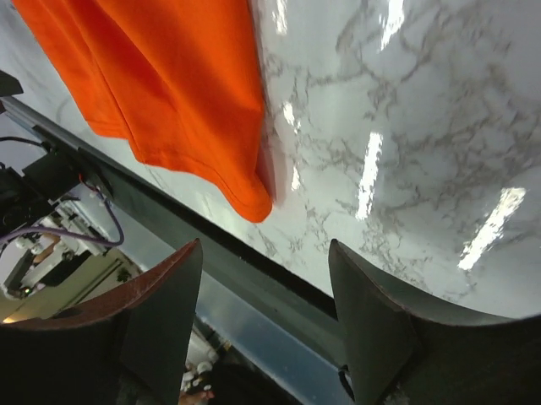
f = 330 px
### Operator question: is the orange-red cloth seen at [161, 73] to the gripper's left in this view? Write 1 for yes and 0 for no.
1

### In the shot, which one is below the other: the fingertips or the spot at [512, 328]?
the spot at [512, 328]

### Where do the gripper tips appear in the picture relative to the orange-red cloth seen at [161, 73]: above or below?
below

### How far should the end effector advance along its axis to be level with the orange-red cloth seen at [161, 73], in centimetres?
approx. 7.2 cm

